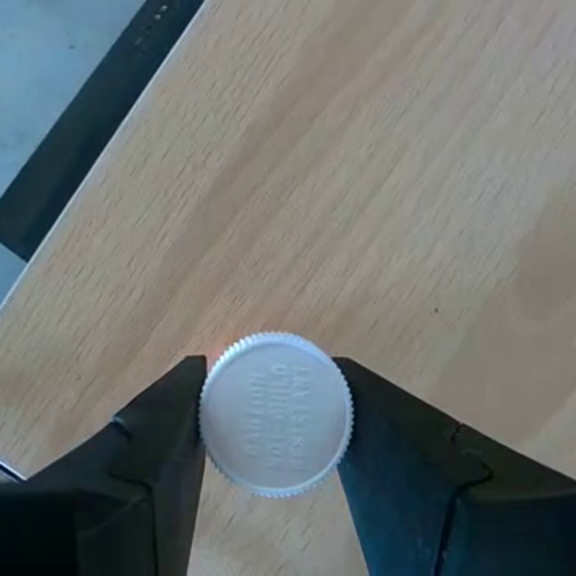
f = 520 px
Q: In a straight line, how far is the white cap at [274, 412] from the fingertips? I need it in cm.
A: 2.7 centimeters.
